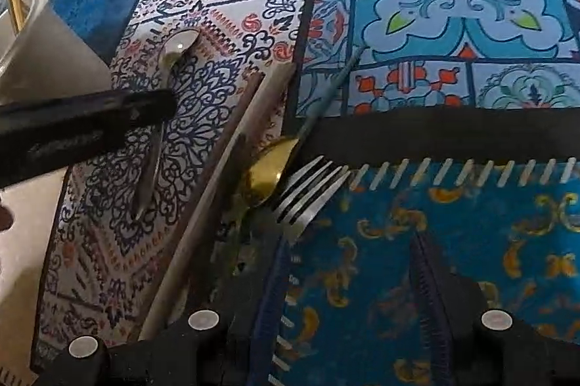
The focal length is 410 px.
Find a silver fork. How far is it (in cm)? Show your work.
Position in the image: (310, 188)
Edges: (279, 224), (332, 162)
Size in pixels = √((332 − 279)² + (224 − 162)²) = 82 px
Physical size ≈ 4.0 cm
Distance from the camera = focal length × physical size ÷ size in pixels = 410 × 4.0 ÷ 82 = 20.0 cm
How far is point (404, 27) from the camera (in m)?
0.226
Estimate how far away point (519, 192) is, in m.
0.171
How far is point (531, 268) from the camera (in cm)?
15.5
